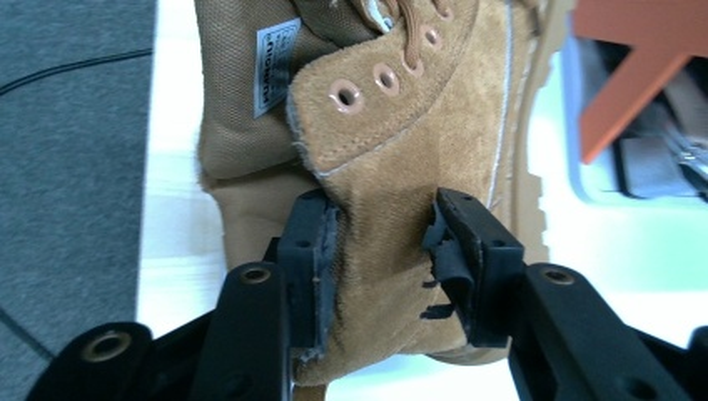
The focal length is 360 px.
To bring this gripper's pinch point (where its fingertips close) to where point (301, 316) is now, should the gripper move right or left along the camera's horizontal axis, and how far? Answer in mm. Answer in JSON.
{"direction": "left", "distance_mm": 21}

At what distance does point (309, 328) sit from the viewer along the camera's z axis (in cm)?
7.7

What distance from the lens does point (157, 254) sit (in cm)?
22.1

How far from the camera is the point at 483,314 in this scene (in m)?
0.08

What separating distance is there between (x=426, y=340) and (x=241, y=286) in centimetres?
12.3

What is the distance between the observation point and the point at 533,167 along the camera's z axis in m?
0.29

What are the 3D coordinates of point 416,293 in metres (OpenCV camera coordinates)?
(0.023, 0.034, 0.133)

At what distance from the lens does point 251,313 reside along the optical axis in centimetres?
6.1

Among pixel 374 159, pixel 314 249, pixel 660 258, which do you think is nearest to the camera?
pixel 314 249

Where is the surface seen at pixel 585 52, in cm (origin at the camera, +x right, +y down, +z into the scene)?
(19.6, -12.6, 30.5)

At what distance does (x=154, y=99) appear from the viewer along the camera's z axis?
0.23m

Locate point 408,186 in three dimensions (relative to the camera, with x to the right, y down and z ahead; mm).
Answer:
(16, -4, 110)

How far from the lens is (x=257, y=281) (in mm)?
69

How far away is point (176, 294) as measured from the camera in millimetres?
221

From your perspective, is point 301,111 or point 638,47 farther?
point 638,47

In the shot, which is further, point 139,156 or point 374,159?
point 139,156

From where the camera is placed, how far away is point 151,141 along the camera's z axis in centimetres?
22.7

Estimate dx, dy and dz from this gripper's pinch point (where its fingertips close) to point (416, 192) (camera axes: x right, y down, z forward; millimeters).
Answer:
(10, -10, 2)

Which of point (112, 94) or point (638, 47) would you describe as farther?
point (112, 94)

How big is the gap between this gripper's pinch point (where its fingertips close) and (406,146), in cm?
2.5

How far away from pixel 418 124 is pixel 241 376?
8.7 cm

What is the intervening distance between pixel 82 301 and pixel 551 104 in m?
0.89

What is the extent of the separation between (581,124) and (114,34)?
0.93 m

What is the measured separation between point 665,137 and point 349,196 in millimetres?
273

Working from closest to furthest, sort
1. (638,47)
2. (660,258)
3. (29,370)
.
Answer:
(638,47) < (660,258) < (29,370)

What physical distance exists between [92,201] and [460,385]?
0.81 m

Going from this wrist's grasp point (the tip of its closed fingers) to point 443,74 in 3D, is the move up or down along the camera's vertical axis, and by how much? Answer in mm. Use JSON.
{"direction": "up", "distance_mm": 52}
